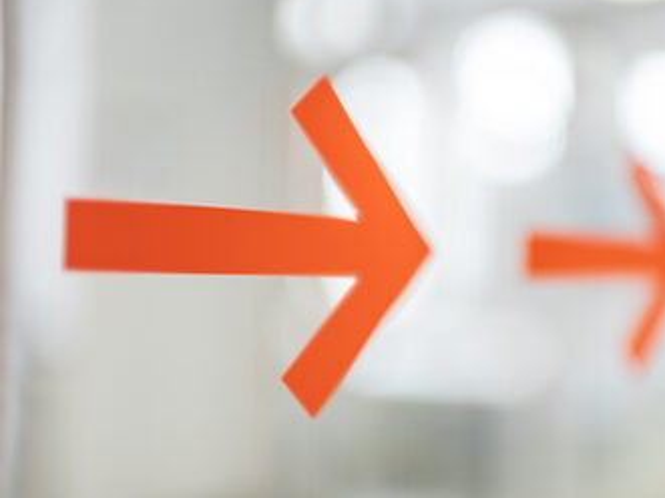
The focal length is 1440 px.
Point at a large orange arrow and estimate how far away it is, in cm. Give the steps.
Position in the image: (274, 243)
Edge pixels: (69, 231), (426, 256)
Size in pixels = √((426 - 69)² + (256 - 231)²) = 358 px
True size ≈ 14.0 cm
Depth = focal length × true size / size in pixels = 1440 × 14.0 / 358 = 56.3 cm
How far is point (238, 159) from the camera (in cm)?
66.6
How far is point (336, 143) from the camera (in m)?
0.571
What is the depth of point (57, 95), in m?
0.593
